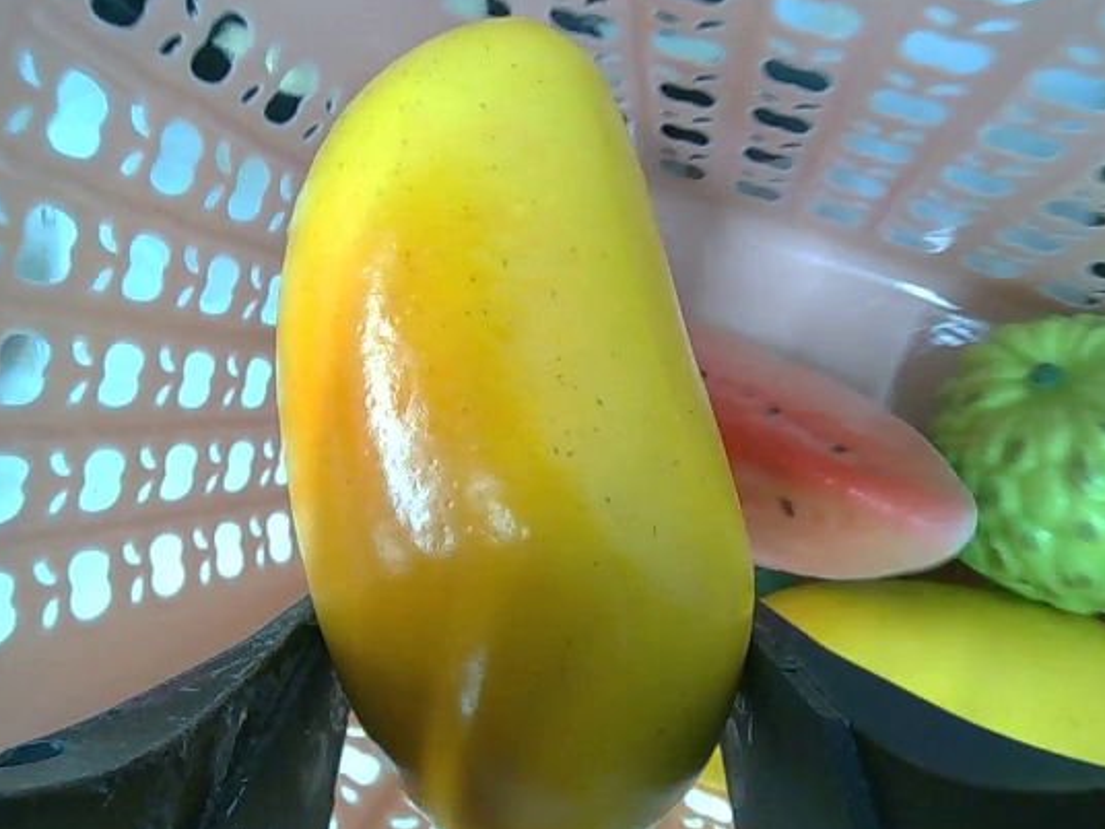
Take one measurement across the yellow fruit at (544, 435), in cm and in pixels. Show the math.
Real size ≈ 5.6 cm
Endpoints: (295, 509), (701, 390)
Apparent size = √((701 − 295)² + (509 − 390)²) = 423 px
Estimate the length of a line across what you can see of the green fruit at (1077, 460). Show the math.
Real size ≈ 7.2 cm
Endpoints: (1077, 316), (1077, 611)
Apparent size = 611 − 316 = 295 px
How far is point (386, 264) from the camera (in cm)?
9.6
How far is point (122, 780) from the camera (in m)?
0.06
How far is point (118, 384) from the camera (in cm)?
16.7
